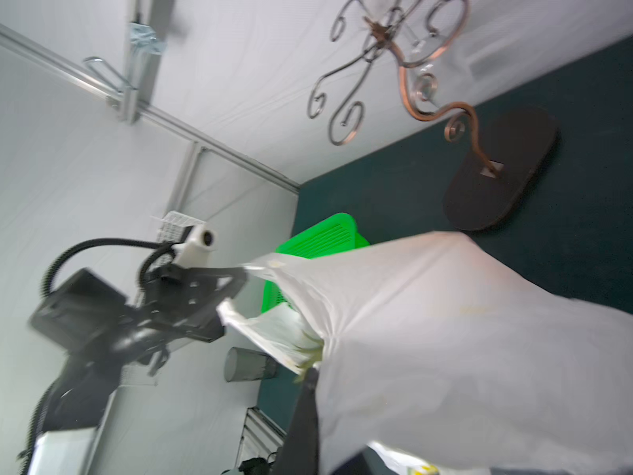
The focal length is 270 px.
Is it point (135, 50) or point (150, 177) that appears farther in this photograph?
point (150, 177)

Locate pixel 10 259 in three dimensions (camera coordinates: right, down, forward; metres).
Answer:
(-0.672, 0.046, 0.587)

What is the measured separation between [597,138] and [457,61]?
0.247 meters

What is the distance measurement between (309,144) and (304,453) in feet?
2.518

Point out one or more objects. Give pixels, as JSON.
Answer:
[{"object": "bag", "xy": [463, 329]}]

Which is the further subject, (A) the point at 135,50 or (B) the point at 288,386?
(B) the point at 288,386

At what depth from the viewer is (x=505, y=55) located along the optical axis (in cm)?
45.5

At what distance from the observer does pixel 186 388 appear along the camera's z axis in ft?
2.567

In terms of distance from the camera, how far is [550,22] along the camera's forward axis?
39.7 cm

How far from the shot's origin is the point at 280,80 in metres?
0.580

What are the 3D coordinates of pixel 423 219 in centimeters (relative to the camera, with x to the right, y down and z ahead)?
(22.6, -3.7, 56.3)

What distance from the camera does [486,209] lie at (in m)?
0.453

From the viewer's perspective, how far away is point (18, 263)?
0.594m

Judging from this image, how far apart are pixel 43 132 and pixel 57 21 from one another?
0.760 feet

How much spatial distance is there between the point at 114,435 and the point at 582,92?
1.177m

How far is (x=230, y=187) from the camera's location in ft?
2.945

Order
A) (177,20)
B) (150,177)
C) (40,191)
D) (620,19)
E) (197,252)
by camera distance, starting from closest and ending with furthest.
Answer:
1. (197,252)
2. (620,19)
3. (177,20)
4. (40,191)
5. (150,177)

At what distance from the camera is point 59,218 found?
63.8cm
